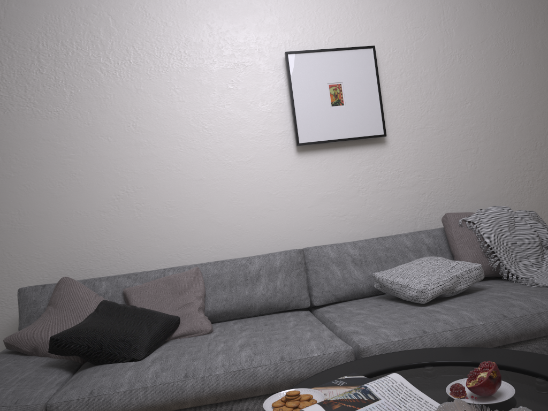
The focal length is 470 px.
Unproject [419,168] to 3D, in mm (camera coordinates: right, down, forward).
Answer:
(823, -245, 3077)

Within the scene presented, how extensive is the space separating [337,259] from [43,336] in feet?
4.83

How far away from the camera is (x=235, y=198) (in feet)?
9.40

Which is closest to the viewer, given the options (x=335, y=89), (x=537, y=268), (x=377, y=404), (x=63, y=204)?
(x=377, y=404)

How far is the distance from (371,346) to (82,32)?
2351mm

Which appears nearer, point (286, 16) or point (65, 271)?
point (65, 271)

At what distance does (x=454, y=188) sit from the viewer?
3117 millimetres

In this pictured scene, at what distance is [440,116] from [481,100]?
320 mm

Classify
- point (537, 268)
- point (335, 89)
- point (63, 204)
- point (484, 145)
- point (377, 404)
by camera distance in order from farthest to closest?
point (484, 145), point (335, 89), point (63, 204), point (537, 268), point (377, 404)

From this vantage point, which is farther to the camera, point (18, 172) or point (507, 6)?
point (507, 6)

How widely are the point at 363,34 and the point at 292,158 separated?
36.5 inches

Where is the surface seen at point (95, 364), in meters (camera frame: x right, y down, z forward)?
(-0.79, 0.64, 1.90)

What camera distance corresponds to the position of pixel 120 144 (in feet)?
9.05

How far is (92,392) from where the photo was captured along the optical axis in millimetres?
1647

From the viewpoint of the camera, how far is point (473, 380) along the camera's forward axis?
121cm

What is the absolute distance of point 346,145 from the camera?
9.83 feet

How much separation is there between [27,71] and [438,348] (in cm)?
258

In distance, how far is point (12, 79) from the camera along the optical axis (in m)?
2.66

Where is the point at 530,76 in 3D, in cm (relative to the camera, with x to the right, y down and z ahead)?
(162, -89, 324)

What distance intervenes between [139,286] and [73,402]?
82cm

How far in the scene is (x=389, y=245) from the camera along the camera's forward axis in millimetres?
2697

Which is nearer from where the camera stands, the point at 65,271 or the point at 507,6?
the point at 65,271

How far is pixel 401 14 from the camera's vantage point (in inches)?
121
